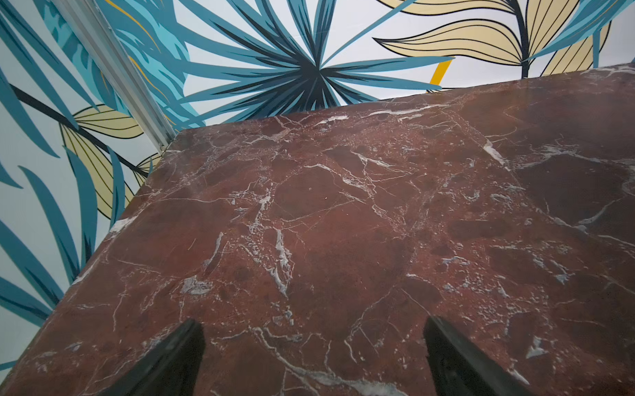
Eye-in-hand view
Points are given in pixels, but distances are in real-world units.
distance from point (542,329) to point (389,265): 10.3 cm
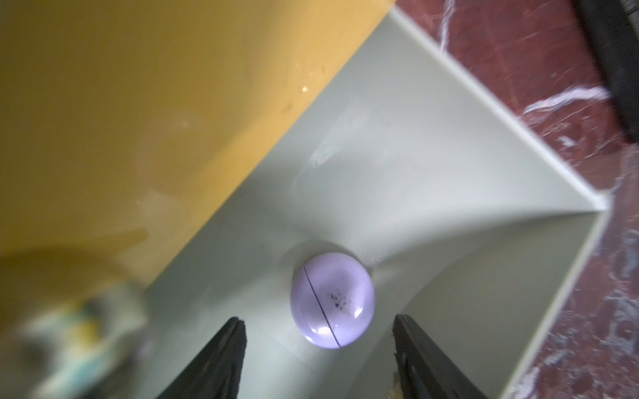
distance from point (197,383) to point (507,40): 29.4 cm
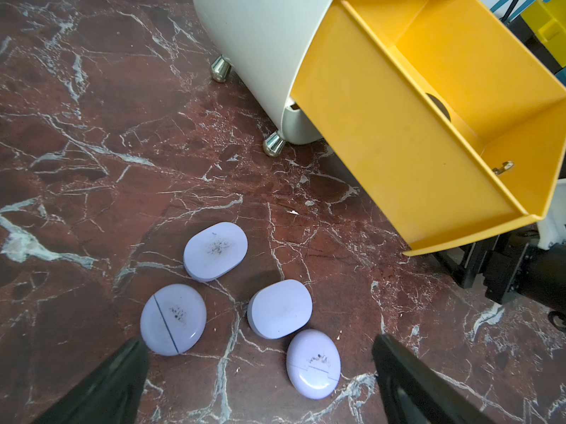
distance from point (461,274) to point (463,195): 16.4 cm
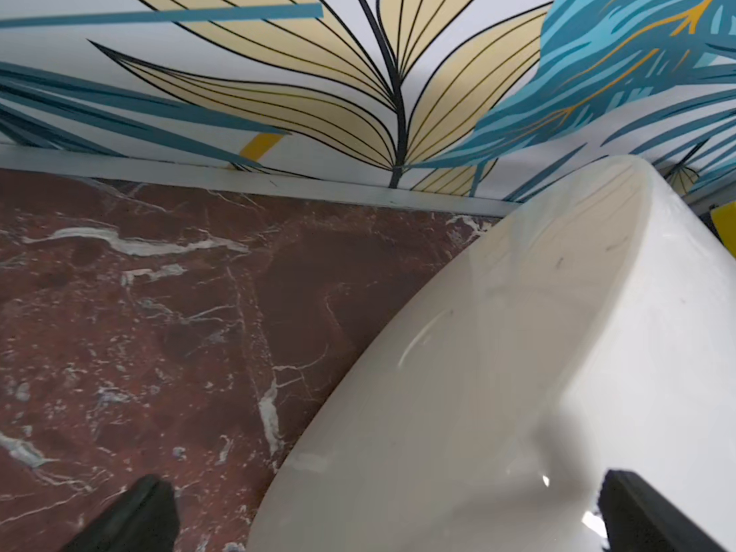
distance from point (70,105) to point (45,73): 2.6 cm
